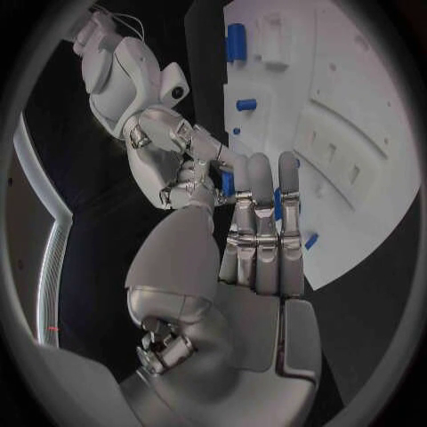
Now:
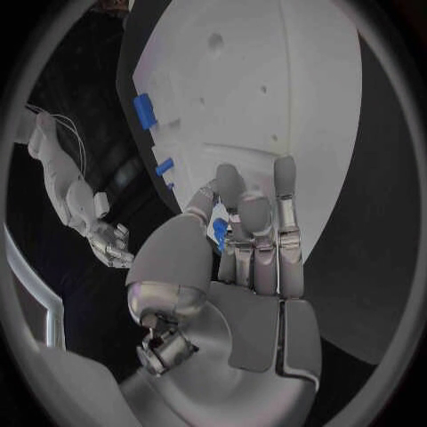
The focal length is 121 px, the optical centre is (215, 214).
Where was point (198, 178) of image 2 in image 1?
[284, 133]
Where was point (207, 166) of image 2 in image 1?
[303, 126]
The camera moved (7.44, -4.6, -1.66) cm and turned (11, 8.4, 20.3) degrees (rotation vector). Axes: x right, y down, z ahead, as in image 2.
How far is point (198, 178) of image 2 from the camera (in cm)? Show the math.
In image 1: (284, 133)
Lens distortion: too large to triangulate
Estimated depth ≈ 20.0 cm
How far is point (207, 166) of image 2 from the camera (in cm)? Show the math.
In image 1: (303, 126)
Lens distortion: too large to triangulate
Estimated depth ≈ 17.0 cm
